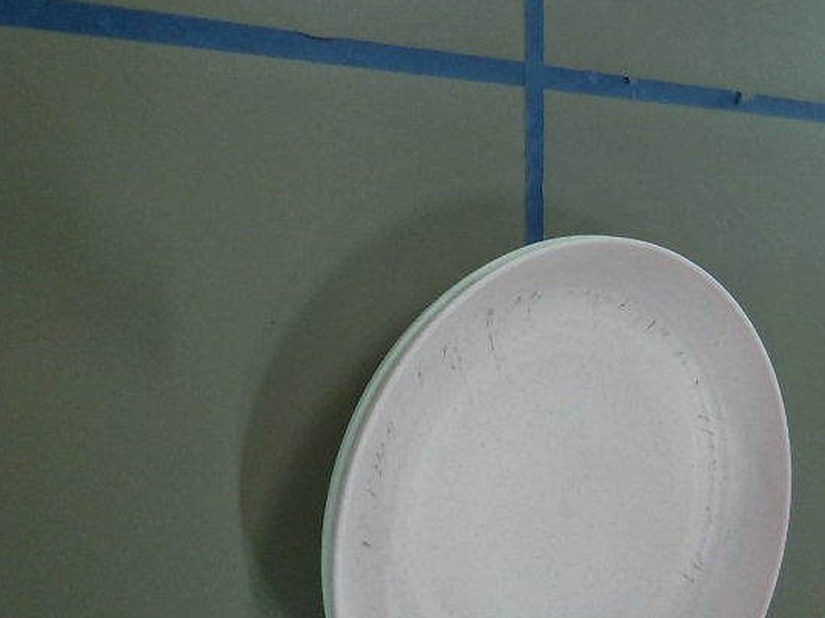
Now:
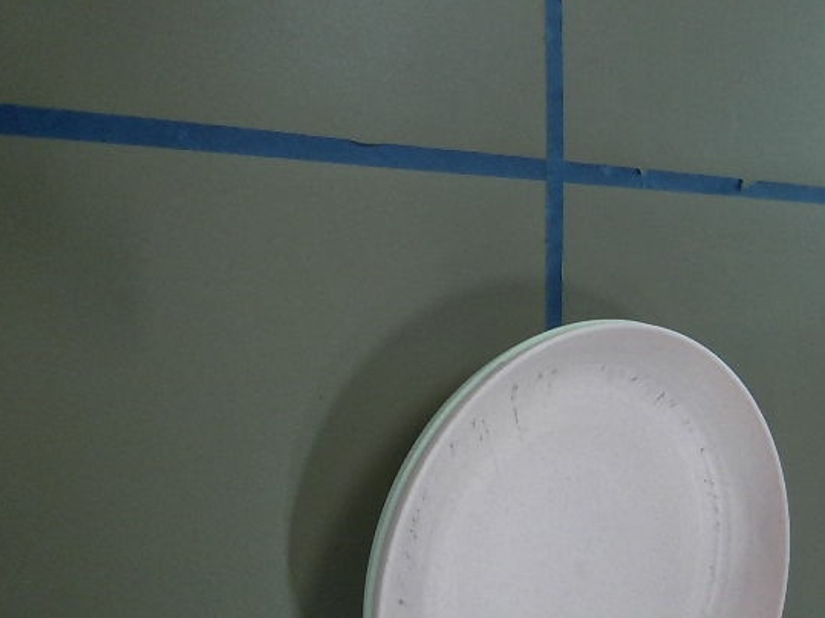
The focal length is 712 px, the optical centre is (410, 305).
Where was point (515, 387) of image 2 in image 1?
[489, 310]
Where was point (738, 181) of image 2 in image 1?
[736, 94]
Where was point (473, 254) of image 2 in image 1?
[444, 166]
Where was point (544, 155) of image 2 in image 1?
[522, 58]
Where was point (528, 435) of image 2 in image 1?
[506, 364]
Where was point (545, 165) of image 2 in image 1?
[524, 70]
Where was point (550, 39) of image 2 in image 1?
out of view
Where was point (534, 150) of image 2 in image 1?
[511, 52]
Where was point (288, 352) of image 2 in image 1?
[235, 271]
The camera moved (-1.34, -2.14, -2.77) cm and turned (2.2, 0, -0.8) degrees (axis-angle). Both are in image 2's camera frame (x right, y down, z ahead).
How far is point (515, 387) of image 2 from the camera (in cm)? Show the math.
In image 1: (489, 310)
Lens distortion: small
Corrected for the turn = (489, 310) rotated by (-2.2, 0, 0.8) degrees = (489, 338)
Disparity in y = 338 - 387 = -49 px
Pixels from centre = 338 - 305 = 33 px
Depth = (focal length · move down - pixels from centre · move ahead) / disparity = (712 · (-2.14) - 33 · (-2.77)) / (-49) = (-1523.68 - (-91.41)) / (-49) = -1432.27 / (-49) = 29.2 cm
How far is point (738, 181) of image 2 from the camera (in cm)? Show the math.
In image 1: (736, 94)
Lens distortion: small
Corrected for the turn = (736, 94) rotated by (-2.2, 0, 0.8) degrees = (735, 128)
Disparity in y = 128 - 181 = -53 px
Pixels from centre = 128 - 305 = -177 px
Depth = (focal length · move down - pixels from centre · move ahead) / disparity = (712 · (-2.14) - (-177) · (-2.77)) / (-53) = (-1523.68 - 490.29) / (-53) = -2013.97 / (-53) = 38.0 cm
